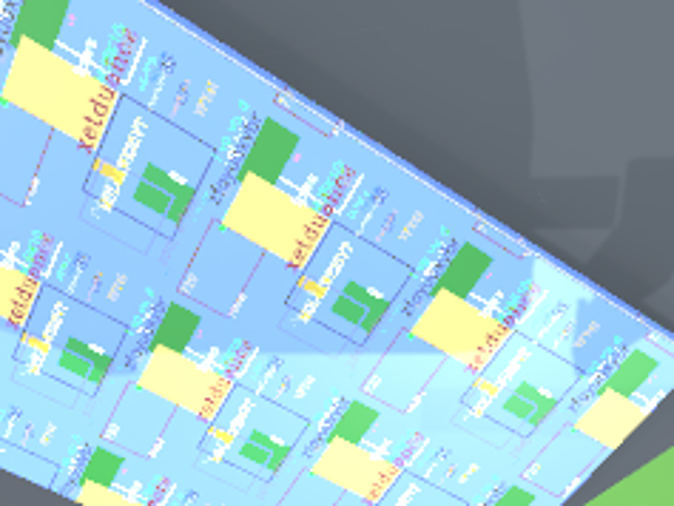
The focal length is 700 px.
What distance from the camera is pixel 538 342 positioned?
0.180 m

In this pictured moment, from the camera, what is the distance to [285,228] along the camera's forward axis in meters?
0.177

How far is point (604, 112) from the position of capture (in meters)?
0.170

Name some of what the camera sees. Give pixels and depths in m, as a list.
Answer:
- book [203,291]: 0.186 m

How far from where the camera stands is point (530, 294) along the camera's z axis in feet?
0.576

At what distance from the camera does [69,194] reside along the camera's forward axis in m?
0.181

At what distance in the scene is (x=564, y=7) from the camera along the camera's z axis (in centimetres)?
16.3

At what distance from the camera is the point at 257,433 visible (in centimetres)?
20.0
